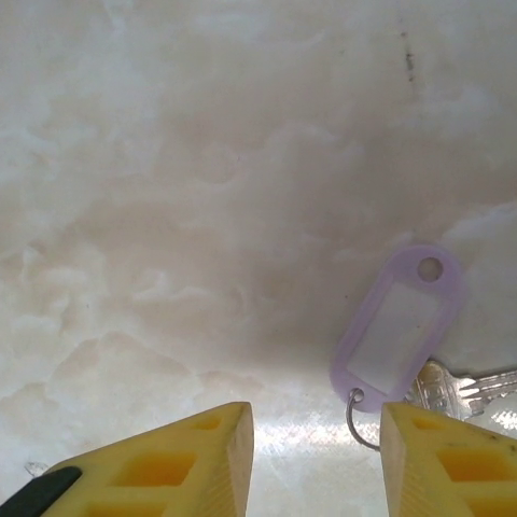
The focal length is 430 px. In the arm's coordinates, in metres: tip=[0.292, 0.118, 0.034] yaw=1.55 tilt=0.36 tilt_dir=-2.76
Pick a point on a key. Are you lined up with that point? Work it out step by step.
Key: at (503, 381)
Spot straight below the gripper: (330, 377)
Error right in the picture ≈ 0.047 m
Error up in the picture ≈ 0.000 m
Picture right, in the arm's axes = (cos(yaw), sin(yaw)) = (cos(1.55), sin(1.55)) = (0.021, 1.000)
Picture up, in the arm's axes = (-sin(yaw), cos(yaw)) = (-1.000, 0.021)
Move = error right * picture right + error up * picture up = 0.047 * (0.021, 1.000) + 0.000 * (-1.000, 0.021) = (0.001, 0.047) m
New position = tip + move = (0.292, 0.118) + (0.001, 0.047) = (0.293, 0.165) m
Distance to move = sqrt(0.001^2 + 0.047^2) = 0.047 m
Lined up (within 0.02 m)? 0.047 >= 0.02, so no
